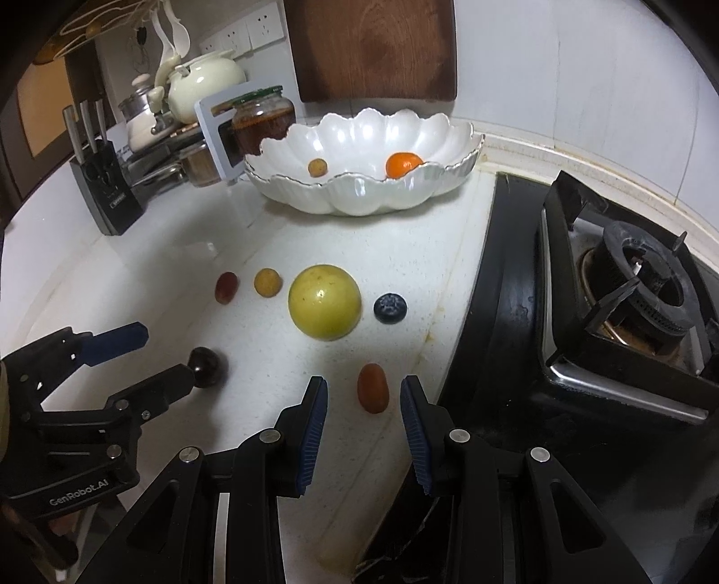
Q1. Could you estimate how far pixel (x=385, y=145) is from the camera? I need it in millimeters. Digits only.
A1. 373

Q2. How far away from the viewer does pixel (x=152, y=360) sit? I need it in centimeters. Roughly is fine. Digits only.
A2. 19

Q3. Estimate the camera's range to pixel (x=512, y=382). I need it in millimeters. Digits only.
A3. 145

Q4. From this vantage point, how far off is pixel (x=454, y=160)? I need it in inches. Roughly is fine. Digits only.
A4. 12

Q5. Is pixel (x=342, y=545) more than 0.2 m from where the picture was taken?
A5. Nope

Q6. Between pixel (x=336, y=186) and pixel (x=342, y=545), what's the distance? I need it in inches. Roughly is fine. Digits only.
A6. 9

